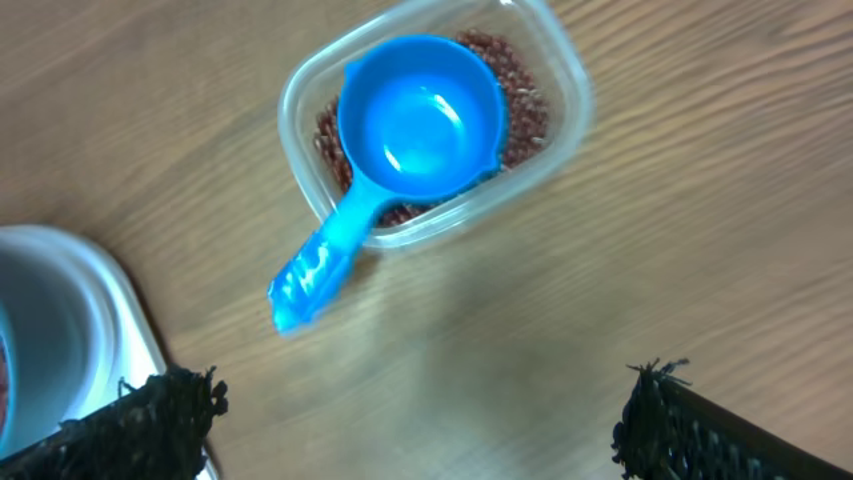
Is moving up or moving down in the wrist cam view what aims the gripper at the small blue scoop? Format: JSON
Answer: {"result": "up"}
